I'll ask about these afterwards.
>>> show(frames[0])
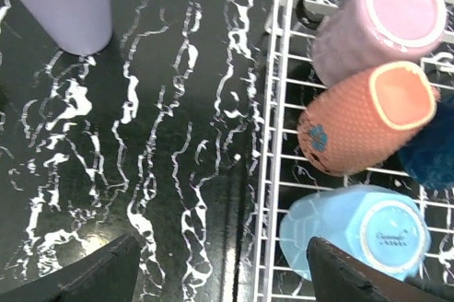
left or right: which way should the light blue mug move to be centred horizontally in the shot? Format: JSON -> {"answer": "left"}
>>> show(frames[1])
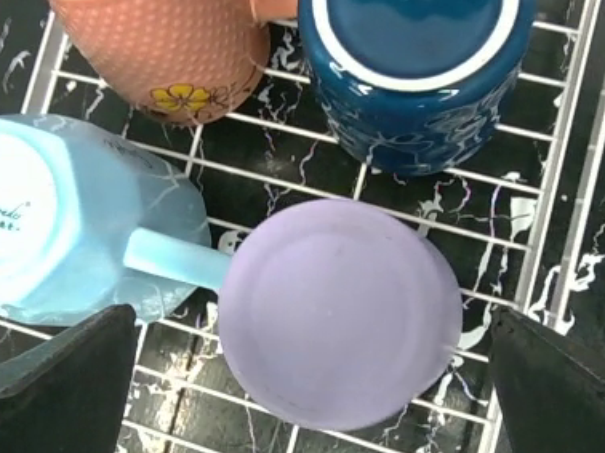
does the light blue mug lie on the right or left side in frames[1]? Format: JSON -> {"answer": "left"}
